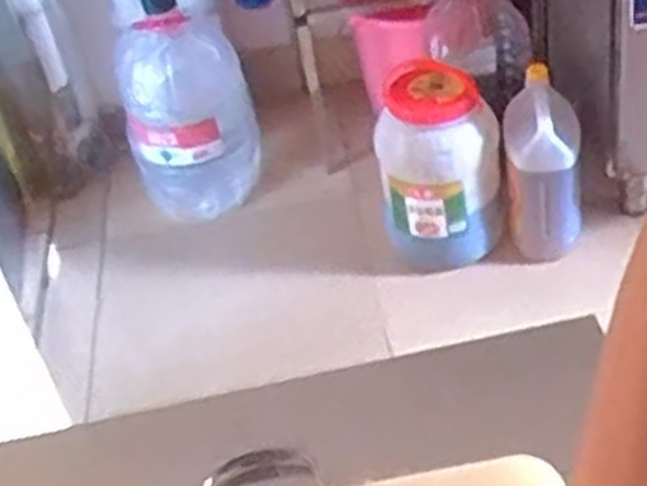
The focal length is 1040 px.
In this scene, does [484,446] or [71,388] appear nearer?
[484,446]

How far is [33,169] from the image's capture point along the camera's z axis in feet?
7.011

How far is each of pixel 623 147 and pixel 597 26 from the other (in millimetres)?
316

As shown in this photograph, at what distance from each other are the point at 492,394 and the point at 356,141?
1.604 m

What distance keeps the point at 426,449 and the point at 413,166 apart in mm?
1148

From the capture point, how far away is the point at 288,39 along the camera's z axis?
213.3cm

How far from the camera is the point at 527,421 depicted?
24.16 inches

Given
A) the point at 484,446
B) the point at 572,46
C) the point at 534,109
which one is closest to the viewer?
the point at 484,446

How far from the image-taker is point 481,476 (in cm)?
57.5

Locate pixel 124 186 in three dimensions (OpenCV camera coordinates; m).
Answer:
(-0.390, -0.114, 2.115)

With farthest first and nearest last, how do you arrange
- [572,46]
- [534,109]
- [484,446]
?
[572,46] > [534,109] > [484,446]

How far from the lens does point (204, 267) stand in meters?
1.974

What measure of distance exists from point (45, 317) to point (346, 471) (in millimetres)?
1428

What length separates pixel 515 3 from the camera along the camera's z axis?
1971mm

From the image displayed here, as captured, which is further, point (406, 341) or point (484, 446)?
point (406, 341)

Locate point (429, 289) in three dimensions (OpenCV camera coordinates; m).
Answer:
(0.184, 0.079, 1.803)

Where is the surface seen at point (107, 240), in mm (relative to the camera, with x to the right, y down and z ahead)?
(-406, -7, 2042)

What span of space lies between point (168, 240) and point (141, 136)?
206 millimetres

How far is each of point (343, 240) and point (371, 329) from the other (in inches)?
9.94

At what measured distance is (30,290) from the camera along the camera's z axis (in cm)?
200.1

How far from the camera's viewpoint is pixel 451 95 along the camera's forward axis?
1715 millimetres

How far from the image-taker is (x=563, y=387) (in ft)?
2.023
